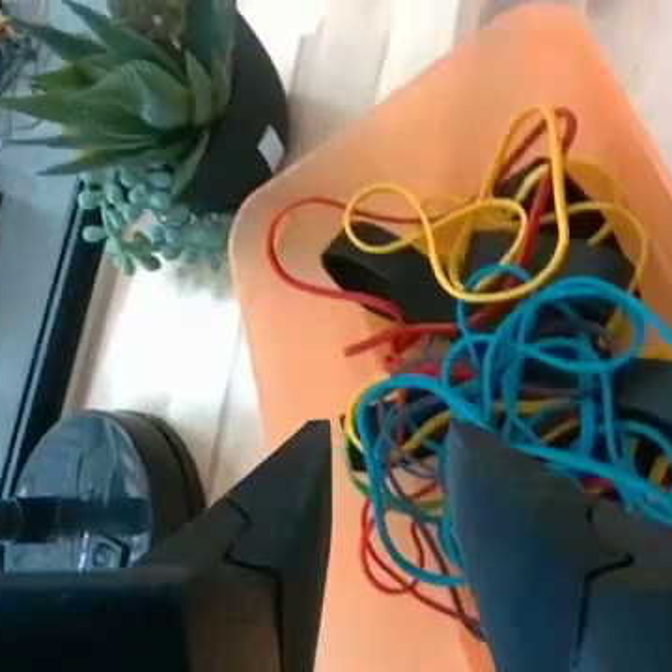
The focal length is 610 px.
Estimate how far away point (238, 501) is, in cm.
7.4
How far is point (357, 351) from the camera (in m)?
0.224
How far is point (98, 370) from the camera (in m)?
0.355
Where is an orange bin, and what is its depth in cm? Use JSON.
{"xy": [424, 140], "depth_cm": 19.4}
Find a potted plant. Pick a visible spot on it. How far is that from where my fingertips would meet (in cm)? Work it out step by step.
Where the fingertips would meet: pixel (391, 447), depth ≈ 11.0 cm
Potted plant: pixel (163, 94), depth ≈ 21.5 cm
Forward = object depth − fingertip depth = 21.5 − 11.0 = 10.5 cm
Right of the fingertips ≈ -7.2 cm
Down from the fingertips ≈ -10.7 cm
Total distance = √(forward² + right² + down²) = √(10.5² + (-7.2)² + (-10.7)²) = 16.6 cm
